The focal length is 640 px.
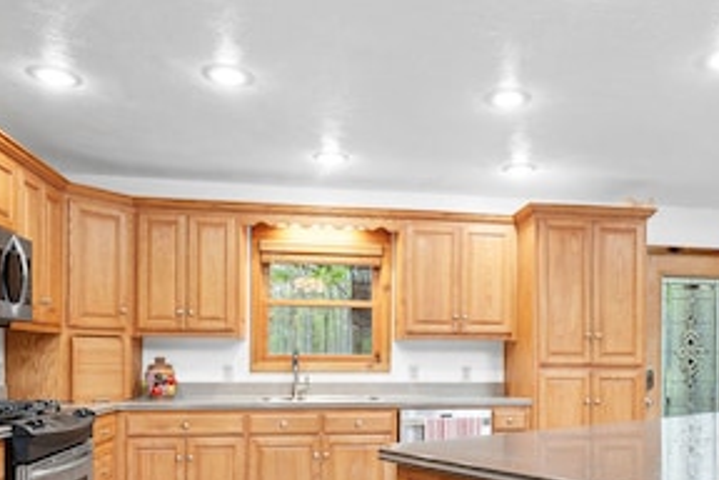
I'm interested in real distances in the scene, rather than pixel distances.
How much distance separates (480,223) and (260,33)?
248 cm

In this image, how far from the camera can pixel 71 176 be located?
16.3ft

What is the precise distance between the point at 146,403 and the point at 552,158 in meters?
3.05

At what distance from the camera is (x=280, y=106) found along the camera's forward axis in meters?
3.53

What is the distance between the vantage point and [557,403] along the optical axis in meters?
4.34

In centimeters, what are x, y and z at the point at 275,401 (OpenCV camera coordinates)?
(-54, 109, 420)

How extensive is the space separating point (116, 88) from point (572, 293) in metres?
3.06

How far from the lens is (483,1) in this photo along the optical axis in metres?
2.45

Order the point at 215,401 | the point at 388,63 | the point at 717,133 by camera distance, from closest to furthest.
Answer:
the point at 388,63 → the point at 717,133 → the point at 215,401

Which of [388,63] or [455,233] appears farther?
[455,233]

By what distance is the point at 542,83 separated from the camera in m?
3.12

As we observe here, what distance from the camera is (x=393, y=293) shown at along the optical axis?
4827 mm

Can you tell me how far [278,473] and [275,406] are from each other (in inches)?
17.4

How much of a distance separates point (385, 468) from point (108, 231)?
2.38 metres

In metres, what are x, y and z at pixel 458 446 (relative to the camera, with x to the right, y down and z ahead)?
(0.29, 0.60, 1.77)

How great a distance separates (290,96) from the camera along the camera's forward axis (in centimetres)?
340

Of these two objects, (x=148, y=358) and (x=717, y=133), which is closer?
(x=717, y=133)

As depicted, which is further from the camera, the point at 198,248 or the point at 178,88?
the point at 198,248

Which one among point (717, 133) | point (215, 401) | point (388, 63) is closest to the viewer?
point (388, 63)

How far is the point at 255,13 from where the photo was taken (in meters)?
2.65

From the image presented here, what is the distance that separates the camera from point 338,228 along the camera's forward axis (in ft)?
15.7

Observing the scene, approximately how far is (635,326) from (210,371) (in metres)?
3.14

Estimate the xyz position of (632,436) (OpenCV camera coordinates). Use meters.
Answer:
(0.91, 0.65, 1.95)
